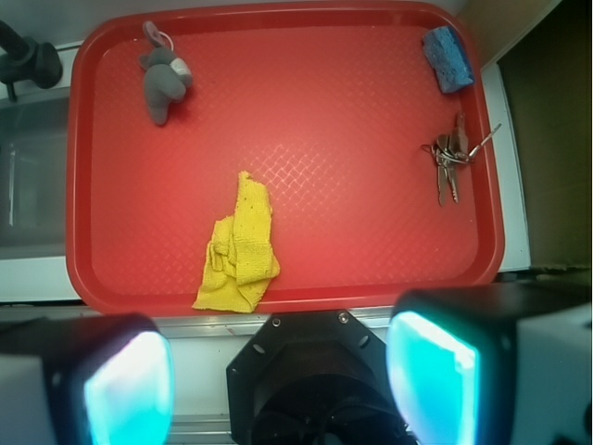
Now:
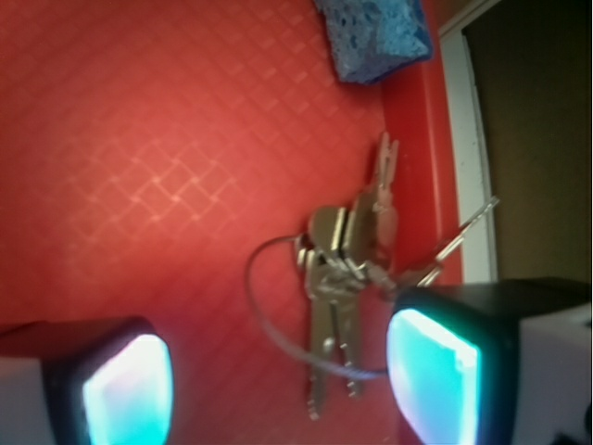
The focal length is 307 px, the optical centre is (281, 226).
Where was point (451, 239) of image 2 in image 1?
[487, 142]
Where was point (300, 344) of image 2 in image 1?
[434, 182]
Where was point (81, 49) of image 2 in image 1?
[361, 92]
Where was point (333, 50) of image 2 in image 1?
[439, 82]
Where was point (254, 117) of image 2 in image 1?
[413, 108]
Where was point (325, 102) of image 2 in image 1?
[437, 101]
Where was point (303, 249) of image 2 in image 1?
[434, 150]
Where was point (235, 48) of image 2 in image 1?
[405, 86]
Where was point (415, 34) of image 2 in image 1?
[468, 76]
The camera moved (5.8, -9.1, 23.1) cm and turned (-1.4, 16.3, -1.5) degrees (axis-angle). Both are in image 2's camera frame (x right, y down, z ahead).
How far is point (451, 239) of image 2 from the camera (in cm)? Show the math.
In image 1: (487, 142)
Lens distortion: too large to triangulate
Depth: about 10.4 cm
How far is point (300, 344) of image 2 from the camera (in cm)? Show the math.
In image 1: (434, 182)
Lens distortion: small
With the camera's turn undone = (434, 182) rotated by (1.4, -16.3, 1.5) degrees = (338, 181)
Disparity in y = 181 - 344 = -163 px
Pixels from centre = 181 - 226 = -45 px
Depth = (focal length * move down - pixels from centre * move ahead) / disparity = (307 * (-9.1) - (-45) * 23.1) / (-163) = (-2793.7 - (-1039.5)) / (-163) = -1754.2 / (-163) = 10.8 cm
